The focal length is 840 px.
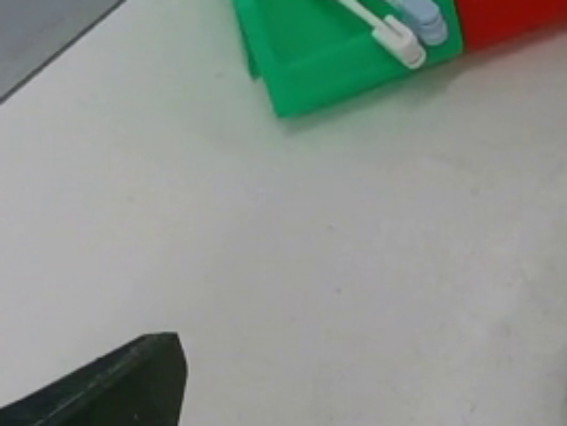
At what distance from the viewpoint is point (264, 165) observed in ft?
1.664

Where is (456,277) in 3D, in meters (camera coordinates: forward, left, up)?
(0.456, -0.096, -0.035)

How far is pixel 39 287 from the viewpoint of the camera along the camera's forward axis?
484mm

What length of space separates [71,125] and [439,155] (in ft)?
0.732

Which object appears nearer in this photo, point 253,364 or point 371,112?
point 253,364

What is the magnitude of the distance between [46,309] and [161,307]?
62mm

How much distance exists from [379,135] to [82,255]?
18.4cm

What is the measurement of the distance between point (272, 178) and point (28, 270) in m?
0.144

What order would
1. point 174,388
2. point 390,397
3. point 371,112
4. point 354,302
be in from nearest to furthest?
1. point 174,388
2. point 390,397
3. point 354,302
4. point 371,112

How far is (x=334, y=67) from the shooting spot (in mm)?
489

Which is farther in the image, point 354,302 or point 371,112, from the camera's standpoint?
point 371,112

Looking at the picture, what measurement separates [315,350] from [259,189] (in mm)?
106

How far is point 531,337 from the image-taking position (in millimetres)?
433

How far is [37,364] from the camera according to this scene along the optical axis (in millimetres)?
460

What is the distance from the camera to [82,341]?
464 millimetres

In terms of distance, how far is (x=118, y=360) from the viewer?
0.135 metres

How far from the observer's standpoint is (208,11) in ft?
1.878

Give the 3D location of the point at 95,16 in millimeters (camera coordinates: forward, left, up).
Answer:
(590, 122, 129)

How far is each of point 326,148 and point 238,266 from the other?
91 millimetres

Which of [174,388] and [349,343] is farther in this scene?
[349,343]

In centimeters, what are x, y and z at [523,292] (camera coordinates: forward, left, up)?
(44.6, -13.1, -4.3)

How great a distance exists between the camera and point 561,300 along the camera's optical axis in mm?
441

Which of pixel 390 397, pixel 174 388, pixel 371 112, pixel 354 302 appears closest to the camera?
pixel 174 388
